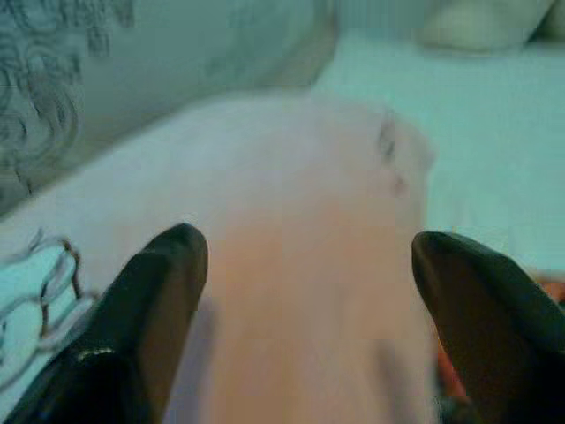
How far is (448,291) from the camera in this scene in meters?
0.086

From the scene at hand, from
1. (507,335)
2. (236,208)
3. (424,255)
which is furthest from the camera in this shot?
(236,208)

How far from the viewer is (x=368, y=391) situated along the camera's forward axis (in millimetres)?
135

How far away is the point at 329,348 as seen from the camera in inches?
5.58

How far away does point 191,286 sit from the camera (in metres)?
0.092

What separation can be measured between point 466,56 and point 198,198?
2.944ft

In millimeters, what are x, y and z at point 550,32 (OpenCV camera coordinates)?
(652, -431, 869)

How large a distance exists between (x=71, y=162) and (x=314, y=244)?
212 millimetres

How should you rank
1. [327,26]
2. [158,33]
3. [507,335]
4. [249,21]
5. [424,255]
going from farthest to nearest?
[327,26] → [249,21] → [158,33] → [424,255] → [507,335]

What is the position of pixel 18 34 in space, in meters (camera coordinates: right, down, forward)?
(-0.173, -0.116, 0.238)

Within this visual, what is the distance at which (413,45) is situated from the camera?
0.938m

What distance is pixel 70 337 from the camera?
63mm

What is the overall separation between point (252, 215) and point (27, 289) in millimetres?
104

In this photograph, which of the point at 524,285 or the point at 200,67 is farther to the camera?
the point at 200,67

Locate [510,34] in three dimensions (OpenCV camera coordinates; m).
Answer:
(0.543, -0.415, 0.845)

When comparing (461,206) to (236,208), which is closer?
(236,208)

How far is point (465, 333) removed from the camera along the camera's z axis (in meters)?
0.078

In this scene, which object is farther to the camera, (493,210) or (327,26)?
(327,26)

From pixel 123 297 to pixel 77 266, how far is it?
114mm

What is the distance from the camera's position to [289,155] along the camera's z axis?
23.1 centimetres

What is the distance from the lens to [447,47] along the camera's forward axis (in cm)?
86.7

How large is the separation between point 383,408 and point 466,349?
2.74 inches

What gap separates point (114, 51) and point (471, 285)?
337 mm
